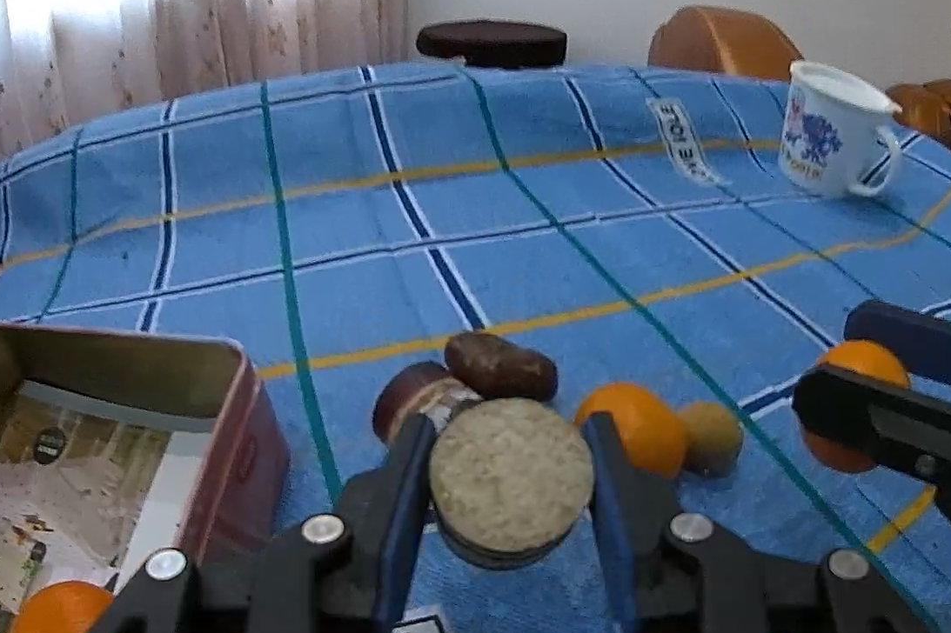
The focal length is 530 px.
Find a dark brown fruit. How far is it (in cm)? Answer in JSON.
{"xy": [496, 368], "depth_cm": 18.2}
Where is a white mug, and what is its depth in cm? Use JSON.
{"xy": [834, 113], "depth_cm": 34.7}
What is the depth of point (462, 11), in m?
2.268
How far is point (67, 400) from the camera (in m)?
0.168
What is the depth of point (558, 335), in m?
0.234
